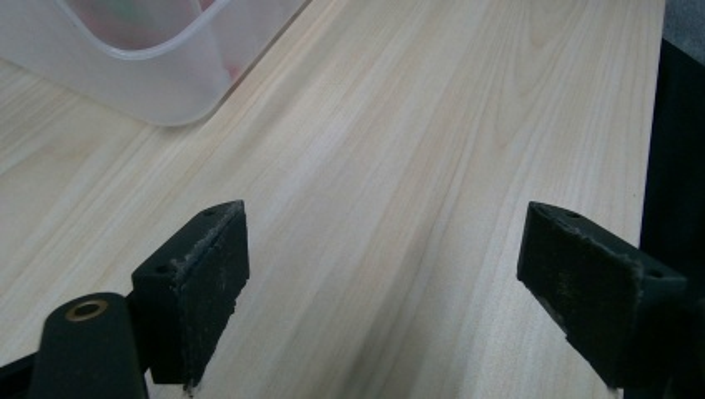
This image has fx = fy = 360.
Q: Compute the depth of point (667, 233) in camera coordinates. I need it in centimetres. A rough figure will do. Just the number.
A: 24
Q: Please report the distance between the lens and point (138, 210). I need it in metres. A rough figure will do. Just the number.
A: 0.15
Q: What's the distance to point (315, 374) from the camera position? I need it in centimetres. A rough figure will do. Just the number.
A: 13
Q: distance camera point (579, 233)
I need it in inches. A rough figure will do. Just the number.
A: 3
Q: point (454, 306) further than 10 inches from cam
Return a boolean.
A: false
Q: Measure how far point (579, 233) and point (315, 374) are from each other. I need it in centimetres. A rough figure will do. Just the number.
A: 10
